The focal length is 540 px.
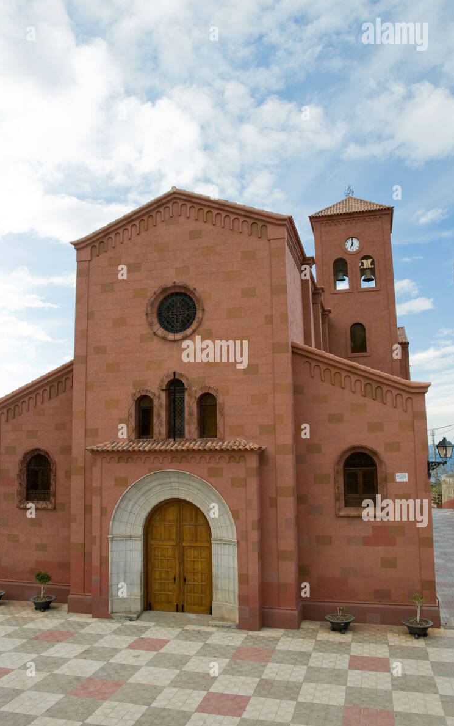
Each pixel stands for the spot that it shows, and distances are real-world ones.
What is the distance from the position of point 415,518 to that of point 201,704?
7555 mm

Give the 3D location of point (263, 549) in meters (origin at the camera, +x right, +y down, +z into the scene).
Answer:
(1.01, 5.07, 14.71)

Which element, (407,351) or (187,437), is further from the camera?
(407,351)

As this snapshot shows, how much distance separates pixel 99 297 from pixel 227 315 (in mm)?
4415

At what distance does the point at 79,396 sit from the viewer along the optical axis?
1702 cm

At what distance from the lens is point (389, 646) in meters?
13.0

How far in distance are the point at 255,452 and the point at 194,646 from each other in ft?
16.4

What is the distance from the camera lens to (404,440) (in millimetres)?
14995

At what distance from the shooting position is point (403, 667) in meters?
11.8

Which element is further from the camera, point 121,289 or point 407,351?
point 407,351

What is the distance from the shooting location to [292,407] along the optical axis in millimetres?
15535

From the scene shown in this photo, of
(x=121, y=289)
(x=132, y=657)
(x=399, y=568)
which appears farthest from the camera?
(x=121, y=289)

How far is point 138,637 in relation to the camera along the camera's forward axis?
44.9ft

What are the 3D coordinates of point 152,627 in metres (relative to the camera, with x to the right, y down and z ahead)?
(-2.02, 7.12, 14.41)

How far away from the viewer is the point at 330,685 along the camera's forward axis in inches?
428

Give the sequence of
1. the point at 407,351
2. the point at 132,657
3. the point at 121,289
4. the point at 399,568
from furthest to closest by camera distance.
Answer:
the point at 407,351 → the point at 121,289 → the point at 399,568 → the point at 132,657

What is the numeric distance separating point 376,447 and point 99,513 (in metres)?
8.18

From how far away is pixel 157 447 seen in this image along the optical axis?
1544 cm

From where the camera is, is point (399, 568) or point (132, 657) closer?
point (132, 657)

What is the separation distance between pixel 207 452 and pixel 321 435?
3.34 metres

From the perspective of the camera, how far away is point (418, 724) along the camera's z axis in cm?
928

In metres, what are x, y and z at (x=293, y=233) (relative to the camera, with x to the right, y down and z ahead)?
(2.11, -4.14, 17.57)

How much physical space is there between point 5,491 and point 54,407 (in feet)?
10.8
